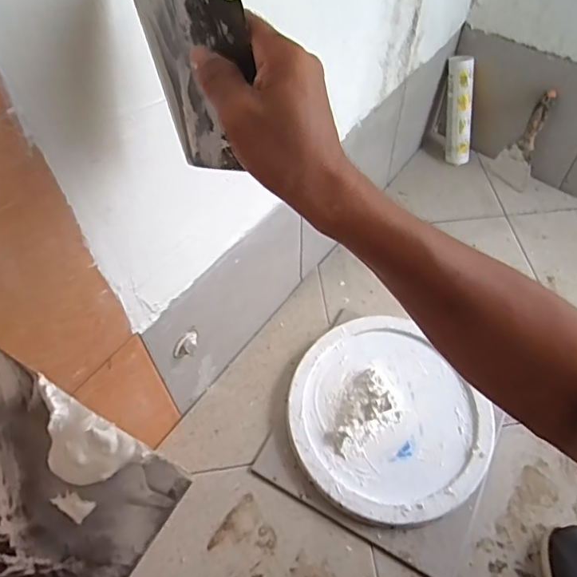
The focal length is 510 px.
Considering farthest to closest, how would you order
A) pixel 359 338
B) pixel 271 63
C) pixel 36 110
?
pixel 359 338, pixel 36 110, pixel 271 63

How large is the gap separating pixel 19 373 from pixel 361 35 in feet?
1.864

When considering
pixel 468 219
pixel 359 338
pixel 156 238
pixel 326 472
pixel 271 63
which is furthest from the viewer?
pixel 468 219

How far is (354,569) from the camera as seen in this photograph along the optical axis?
688 millimetres

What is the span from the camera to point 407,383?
799 millimetres

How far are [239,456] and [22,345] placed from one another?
16.40 inches

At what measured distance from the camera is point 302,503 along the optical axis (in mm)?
727

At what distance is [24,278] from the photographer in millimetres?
394

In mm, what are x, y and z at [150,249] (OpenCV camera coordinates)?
(-134, -40, 505)

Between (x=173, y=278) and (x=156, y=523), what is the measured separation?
0.370m

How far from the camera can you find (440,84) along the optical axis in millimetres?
1030

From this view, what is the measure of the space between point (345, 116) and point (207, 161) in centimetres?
39.6

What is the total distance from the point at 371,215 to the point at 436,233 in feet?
0.173

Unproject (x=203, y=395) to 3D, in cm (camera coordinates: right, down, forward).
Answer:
(-12.8, 16.1, 81.3)

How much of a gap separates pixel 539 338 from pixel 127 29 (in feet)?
1.114

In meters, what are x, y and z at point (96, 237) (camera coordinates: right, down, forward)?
(-0.159, -0.044, 0.432)

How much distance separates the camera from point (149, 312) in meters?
0.566

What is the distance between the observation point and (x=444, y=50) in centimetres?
94.0

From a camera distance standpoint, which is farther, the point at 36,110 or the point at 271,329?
the point at 271,329

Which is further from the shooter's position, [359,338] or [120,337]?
[359,338]

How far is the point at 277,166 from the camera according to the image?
28.0 cm

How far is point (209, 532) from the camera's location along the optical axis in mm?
720
